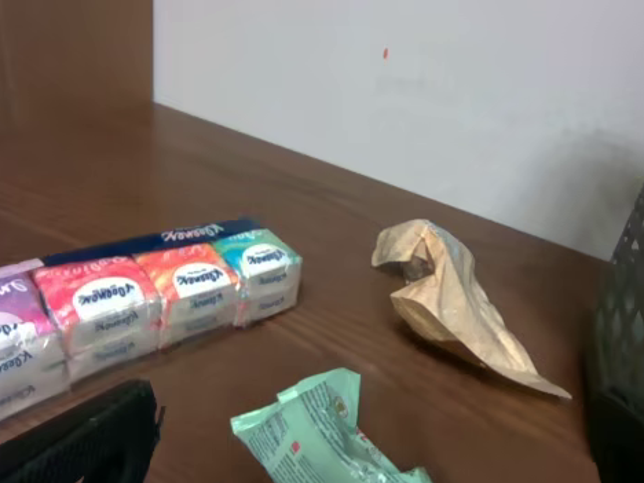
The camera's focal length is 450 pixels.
### Suppose the tissue pack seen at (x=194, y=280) gets nudged to the left in the picture; would it end up more centred?
[A] yes
[B] no
[B]

### Which direction in the camera image, right or left, would you advise sending the gripper so it ends up nearer the tissue pack?
[A] right
[B] left
[B]

